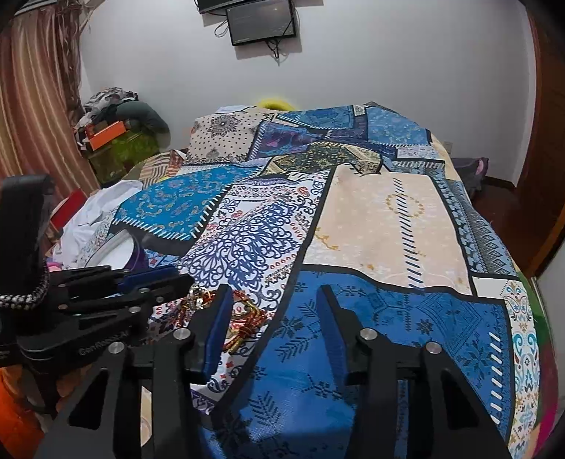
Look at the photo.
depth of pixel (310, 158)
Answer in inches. 17.5 in
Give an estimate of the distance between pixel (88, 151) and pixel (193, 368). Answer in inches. 74.6 in
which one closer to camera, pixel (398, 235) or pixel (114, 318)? Pixel (114, 318)
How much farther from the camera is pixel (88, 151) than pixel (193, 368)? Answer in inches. 42.9 in
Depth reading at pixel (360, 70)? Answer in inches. 42.0 in
